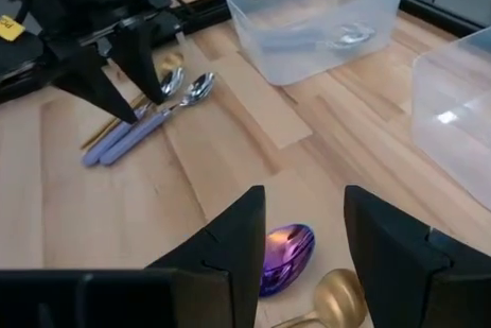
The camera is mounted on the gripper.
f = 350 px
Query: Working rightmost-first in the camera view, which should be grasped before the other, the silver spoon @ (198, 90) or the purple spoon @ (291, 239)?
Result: the purple spoon
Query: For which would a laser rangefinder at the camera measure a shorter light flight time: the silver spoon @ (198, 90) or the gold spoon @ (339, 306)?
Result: the gold spoon
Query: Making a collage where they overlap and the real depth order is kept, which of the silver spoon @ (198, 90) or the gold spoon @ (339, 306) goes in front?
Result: the gold spoon
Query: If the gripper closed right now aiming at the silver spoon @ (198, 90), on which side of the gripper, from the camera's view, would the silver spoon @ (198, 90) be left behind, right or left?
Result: left
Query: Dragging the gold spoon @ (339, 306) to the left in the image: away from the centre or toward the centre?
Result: toward the centre
